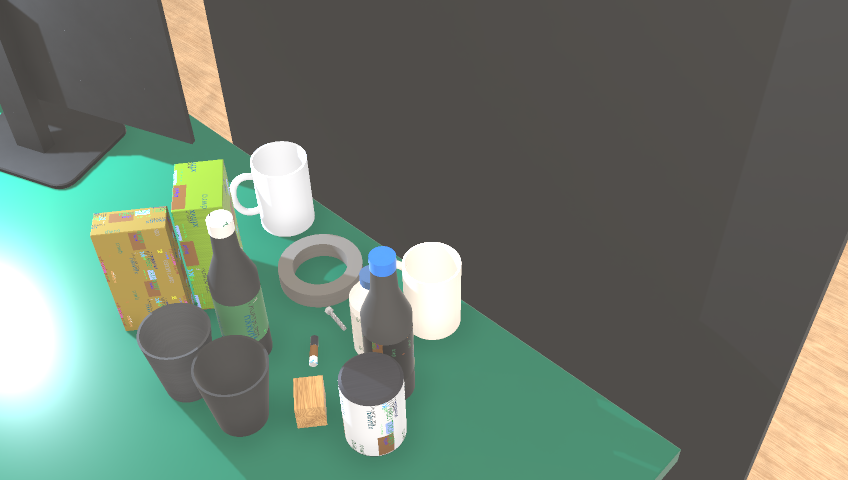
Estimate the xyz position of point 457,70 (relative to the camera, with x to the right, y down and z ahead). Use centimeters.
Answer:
(5.4, -27.4, 154.2)

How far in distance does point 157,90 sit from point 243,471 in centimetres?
54.9

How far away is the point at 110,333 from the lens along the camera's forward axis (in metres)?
1.257

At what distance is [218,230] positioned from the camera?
1.066 meters

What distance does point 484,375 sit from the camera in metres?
1.199

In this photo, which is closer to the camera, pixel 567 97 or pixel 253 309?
pixel 253 309

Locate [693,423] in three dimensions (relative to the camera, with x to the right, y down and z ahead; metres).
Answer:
(0.453, 0.309, 1.606)

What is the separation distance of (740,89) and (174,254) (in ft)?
2.387

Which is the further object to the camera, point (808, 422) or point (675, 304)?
point (808, 422)

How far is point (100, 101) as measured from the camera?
139.9 centimetres

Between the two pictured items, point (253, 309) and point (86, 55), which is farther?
point (86, 55)

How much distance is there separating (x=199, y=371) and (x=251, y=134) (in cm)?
115.8

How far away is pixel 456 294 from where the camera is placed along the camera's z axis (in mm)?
1202

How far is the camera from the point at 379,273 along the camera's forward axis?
102.6 cm

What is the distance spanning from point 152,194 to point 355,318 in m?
0.459

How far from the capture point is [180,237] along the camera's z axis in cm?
118.4

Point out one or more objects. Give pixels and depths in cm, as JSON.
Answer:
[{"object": "mug", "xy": [432, 298], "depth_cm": 118.2}, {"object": "cup", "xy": [234, 375], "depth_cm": 115.8}]

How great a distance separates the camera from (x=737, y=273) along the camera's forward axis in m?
1.347
